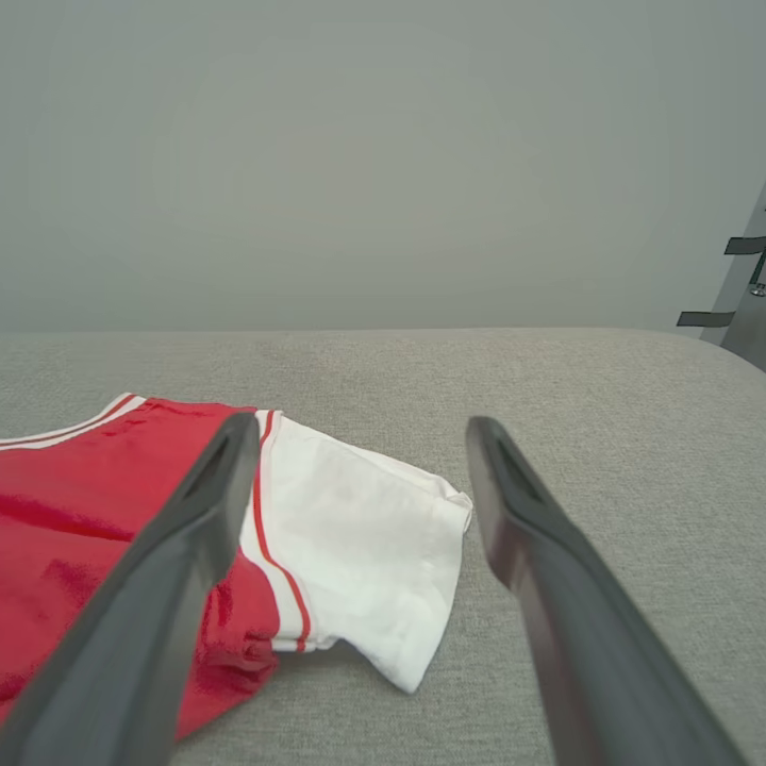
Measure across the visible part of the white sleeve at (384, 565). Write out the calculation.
Actual span ≈ 8.8 cm
Edges: (258, 525), (454, 588)
Span in pixels = √((454 - 258)² + (588 - 525)²) = 206 px
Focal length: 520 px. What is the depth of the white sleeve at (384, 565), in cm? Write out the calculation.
Depth = focal length · actual span / span in pixels = 520 · 8.8 / 206 = 22.2 cm
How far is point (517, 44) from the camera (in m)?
0.445
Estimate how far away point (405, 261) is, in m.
0.562
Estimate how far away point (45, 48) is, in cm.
47.0
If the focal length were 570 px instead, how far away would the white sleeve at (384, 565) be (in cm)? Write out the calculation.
Depth = focal length · actual span / span in pixels = 570 · 8.8 / 206 = 24.3 cm
